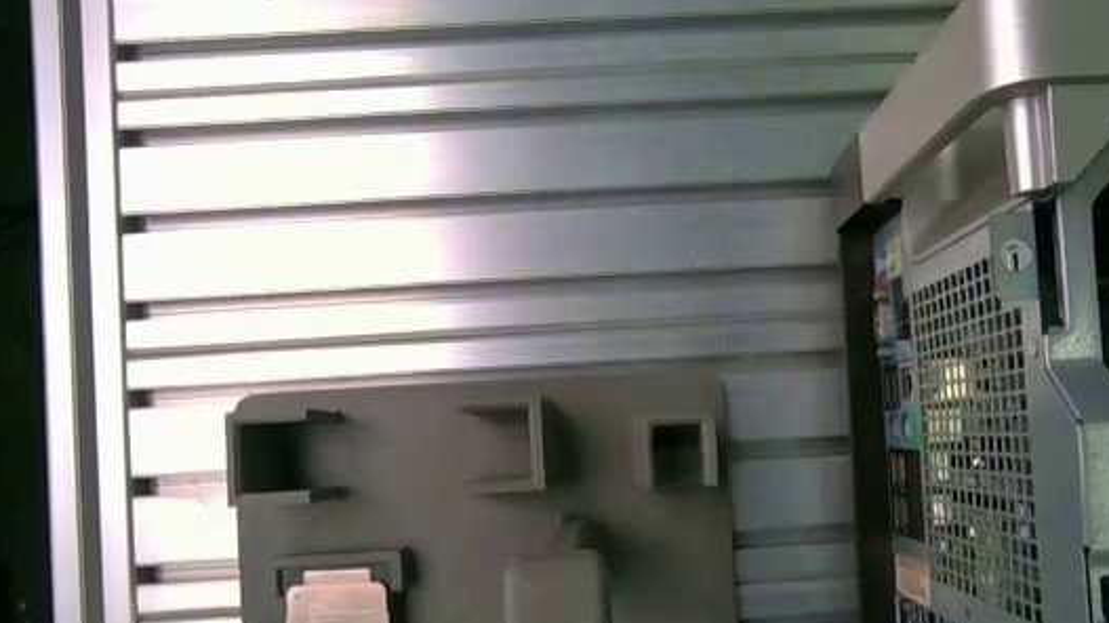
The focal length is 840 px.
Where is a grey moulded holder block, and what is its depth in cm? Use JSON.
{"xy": [676, 449], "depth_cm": 36.1}
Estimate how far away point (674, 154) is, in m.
0.384
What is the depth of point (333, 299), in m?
0.380
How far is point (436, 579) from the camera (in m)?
0.369
